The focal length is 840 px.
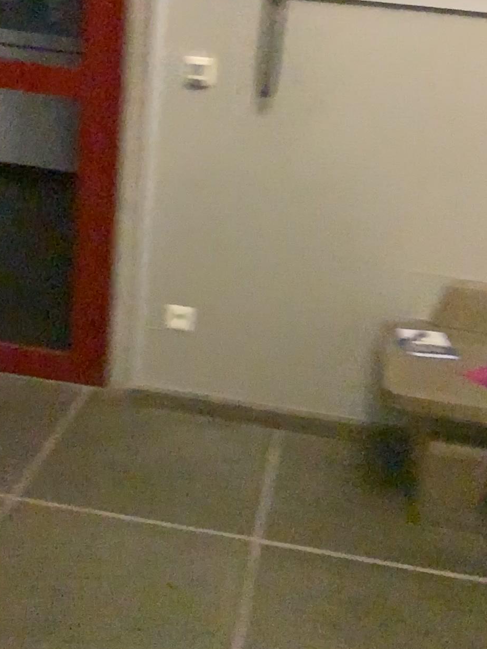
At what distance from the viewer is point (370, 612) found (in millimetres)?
2095

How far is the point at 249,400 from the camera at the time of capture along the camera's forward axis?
9.44ft

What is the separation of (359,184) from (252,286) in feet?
1.56

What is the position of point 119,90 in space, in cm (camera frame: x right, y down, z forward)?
(-38, -72, 252)

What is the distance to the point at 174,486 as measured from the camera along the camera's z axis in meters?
2.48

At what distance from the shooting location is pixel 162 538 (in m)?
2.26

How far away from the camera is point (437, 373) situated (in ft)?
7.55

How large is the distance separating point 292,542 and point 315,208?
990 mm

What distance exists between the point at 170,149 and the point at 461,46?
0.92m

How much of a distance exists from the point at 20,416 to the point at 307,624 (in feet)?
3.93

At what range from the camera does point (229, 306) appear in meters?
2.75

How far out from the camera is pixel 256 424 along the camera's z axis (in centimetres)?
286

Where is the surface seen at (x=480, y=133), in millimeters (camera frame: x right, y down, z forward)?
(701, -563, 2441)

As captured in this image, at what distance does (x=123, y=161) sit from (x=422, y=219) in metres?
0.95

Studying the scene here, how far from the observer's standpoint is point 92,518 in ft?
7.58

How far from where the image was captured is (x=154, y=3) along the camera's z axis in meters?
2.41

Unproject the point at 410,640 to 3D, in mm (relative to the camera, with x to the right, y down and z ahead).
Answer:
(390, 736, 2024)

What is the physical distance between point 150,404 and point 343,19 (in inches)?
55.3
